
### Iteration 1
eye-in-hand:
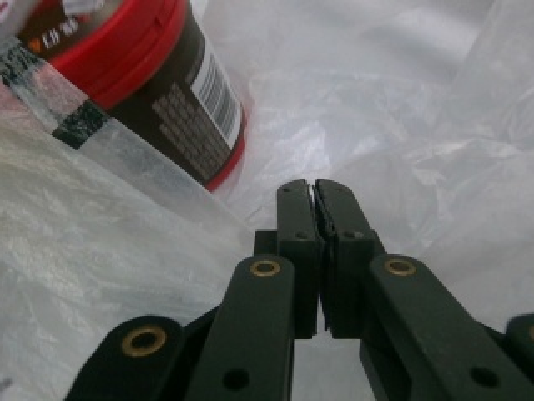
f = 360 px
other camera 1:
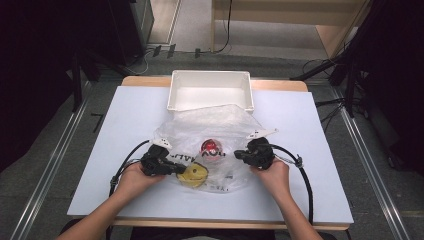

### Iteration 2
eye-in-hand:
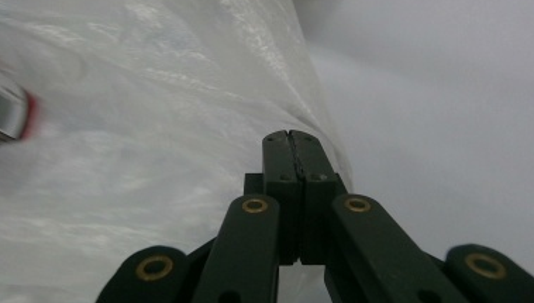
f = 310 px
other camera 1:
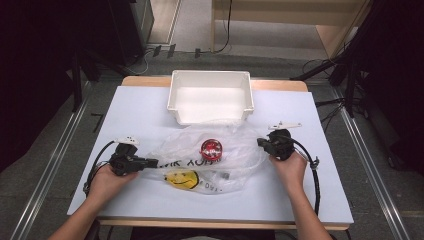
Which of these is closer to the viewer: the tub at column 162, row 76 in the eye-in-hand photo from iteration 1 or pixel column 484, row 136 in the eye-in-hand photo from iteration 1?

tub at column 162, row 76 in the eye-in-hand photo from iteration 1

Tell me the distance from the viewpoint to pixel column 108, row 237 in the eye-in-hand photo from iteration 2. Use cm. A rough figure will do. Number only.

10

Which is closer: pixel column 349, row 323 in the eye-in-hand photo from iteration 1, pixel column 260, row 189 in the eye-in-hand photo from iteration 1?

pixel column 349, row 323 in the eye-in-hand photo from iteration 1

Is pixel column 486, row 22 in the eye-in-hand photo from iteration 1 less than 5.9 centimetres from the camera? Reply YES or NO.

NO

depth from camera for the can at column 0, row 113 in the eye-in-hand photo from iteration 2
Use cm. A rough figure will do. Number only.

14

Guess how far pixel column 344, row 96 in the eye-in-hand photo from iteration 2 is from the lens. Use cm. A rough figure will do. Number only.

14

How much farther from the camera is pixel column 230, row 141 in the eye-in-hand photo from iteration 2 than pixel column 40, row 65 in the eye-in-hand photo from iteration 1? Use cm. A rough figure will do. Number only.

3

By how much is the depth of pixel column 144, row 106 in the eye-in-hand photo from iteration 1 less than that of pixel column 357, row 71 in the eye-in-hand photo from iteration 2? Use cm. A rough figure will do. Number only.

5

